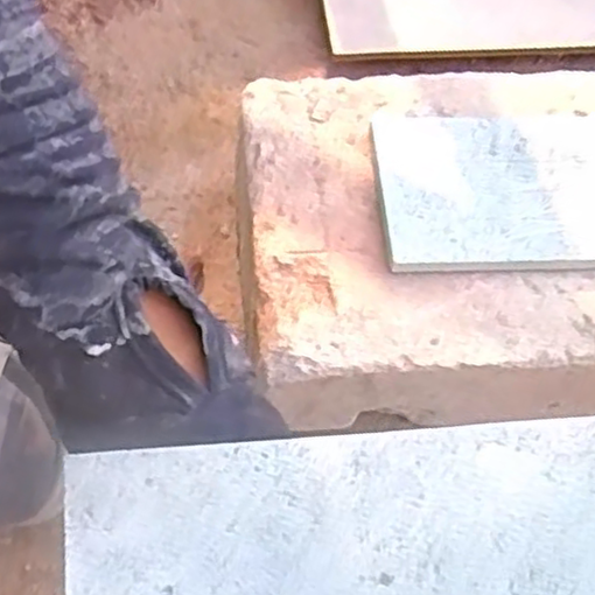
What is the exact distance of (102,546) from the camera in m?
0.242

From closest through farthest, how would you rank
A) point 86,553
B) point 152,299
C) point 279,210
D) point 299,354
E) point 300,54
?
point 86,553, point 152,299, point 299,354, point 279,210, point 300,54

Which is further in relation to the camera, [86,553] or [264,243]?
[264,243]

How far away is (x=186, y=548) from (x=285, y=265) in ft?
0.742

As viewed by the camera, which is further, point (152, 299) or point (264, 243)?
point (264, 243)

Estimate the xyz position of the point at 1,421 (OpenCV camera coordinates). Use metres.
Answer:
(-0.167, 0.070, 0.452)

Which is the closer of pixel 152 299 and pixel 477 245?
pixel 152 299

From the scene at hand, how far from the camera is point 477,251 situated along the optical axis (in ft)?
1.473

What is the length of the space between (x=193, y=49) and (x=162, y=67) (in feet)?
0.101

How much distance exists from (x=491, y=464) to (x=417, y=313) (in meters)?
0.189

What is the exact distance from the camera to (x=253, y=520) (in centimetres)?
24.6

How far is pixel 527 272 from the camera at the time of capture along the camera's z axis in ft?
1.489

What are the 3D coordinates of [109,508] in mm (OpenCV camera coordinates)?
(-58, 65, 245)

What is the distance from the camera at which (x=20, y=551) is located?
447 mm

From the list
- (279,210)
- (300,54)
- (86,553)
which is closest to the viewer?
(86,553)

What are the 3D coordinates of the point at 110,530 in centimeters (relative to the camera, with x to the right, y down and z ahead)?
(-5.7, 7.1, 24.4)

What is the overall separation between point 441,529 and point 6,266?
170mm

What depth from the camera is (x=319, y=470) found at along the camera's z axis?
0.820ft

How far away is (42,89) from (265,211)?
0.191 metres

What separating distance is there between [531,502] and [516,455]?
0.047 ft

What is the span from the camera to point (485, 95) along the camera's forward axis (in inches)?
20.35

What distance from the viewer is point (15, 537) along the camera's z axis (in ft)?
1.479

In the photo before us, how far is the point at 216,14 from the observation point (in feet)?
2.240
